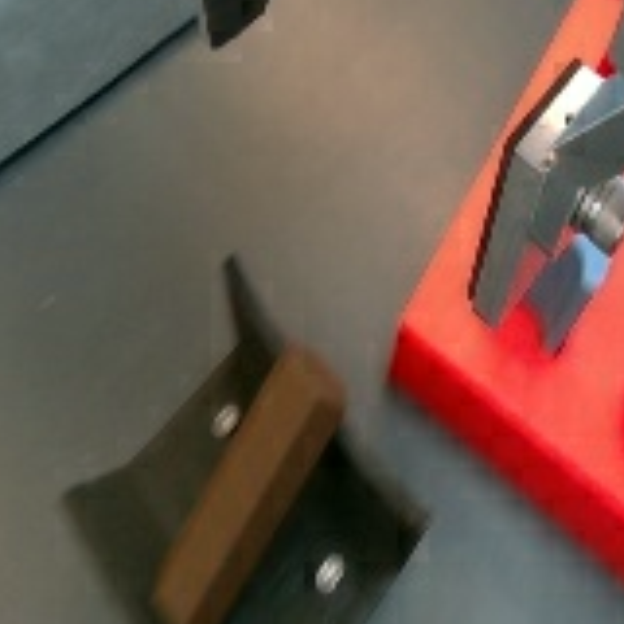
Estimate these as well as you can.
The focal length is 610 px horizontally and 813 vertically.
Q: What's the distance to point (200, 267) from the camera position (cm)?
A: About 35.4 cm
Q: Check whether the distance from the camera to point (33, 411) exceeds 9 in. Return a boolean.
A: True
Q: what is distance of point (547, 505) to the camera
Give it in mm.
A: About 303 mm
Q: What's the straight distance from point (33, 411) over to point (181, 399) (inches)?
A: About 3.0 in
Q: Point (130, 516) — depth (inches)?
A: About 11.4 in
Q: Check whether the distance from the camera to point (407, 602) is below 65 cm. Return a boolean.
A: True
